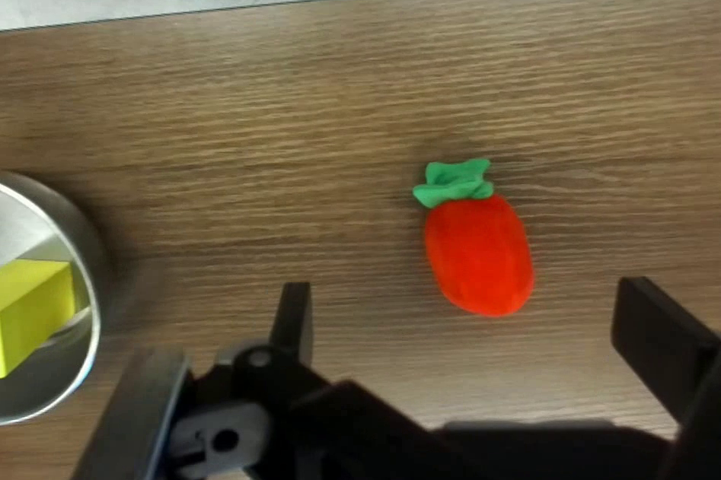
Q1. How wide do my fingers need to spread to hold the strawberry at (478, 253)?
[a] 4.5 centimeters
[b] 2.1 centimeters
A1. a

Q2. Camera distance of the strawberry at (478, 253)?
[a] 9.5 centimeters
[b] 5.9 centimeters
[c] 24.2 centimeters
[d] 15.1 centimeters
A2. c

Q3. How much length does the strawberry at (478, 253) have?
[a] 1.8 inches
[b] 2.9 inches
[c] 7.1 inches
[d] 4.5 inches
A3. b

